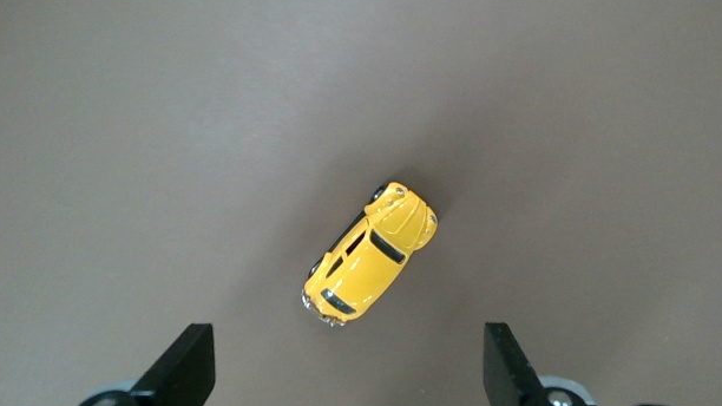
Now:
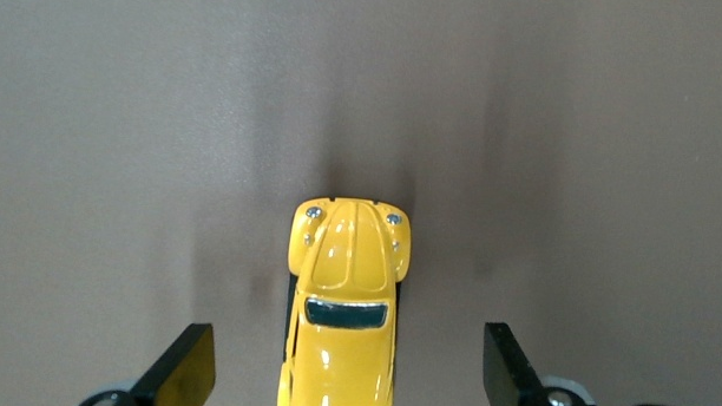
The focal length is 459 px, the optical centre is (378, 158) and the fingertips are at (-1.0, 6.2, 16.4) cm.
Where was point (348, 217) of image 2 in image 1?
[413, 205]
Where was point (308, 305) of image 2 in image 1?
[372, 232]
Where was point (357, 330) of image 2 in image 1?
[388, 258]
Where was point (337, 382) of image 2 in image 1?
[361, 276]
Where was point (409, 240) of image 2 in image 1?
[433, 233]
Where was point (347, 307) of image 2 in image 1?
[388, 245]
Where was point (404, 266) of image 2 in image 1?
[423, 243]
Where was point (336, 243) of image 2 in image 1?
[402, 213]
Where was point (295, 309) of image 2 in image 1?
[360, 230]
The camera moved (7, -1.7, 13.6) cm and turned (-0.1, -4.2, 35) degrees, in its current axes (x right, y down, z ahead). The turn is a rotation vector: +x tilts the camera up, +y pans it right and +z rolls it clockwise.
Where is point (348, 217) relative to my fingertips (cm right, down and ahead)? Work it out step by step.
Match in image 1: (413, 205)
Lens distortion: small
Without the rotation = (413, 205) rotated by (0.1, 4.2, -35) degrees = (466, 166)
Parallax in x = 466 - 348 = 118 px
Pixels from centre = 466 - 378 = 88 px
Depth = (focal length * move right - pixels from centre * move ahead) / parallax = (459 * 7 - 88 * 13.6) / 118 = (3213 - 1196.8) / 118 = 2016.2 / 118 = 17.1 cm
Right of the camera = (x - centre x) * depth / focal length = (348 - 378) * 17.1 / 459 = -1.1 cm
Down from the camera = (y - centre y) * depth / focal length = (217 - 158) * 17.1 / 459 = 2.2 cm
Offset = (right, down, depth) - fingertips = (-1.1, 2.2, 17.1) - (-1.0, 6.2, 16.4) = (-0.1, -4.0, 0.7) cm
Between the fingers? no
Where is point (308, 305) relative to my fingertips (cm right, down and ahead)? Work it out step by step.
Match in image 1: (372, 232)
Lens distortion: small
Without the rotation = (372, 232) rotated by (0.1, 4.2, -35) degrees = (447, 212)
Parallax in x = 447 - 308 = 139 px
Pixels from centre = 447 - 378 = 69 px
Depth = (focal length * move right - pixels from centre * move ahead) / parallax = (459 * 7 - 69 * 13.6) / 139 = (3213 - 938.4) / 139 = 2274.6 / 139 = 16.4 cm
Right of the camera = (x - centre x) * depth / focal length = (308 - 378) * 16.4 / 459 = -2.5 cm
Down from the camera = (y - centre y) * depth / focal length = (305 - 158) * 16.4 / 459 = 5.3 cm
Offset = (right, down, depth) - fingertips = (-2.5, 5.3, 16.4) - (-1.0, 6.2, 16.4) = (-1.5, -0.9, 0.0) cm
Between the fingers? maybe
